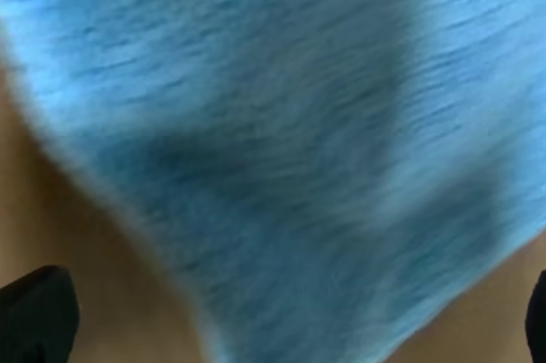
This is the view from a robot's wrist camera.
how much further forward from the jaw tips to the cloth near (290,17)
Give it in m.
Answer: 0.033
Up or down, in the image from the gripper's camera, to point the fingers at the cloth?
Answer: up
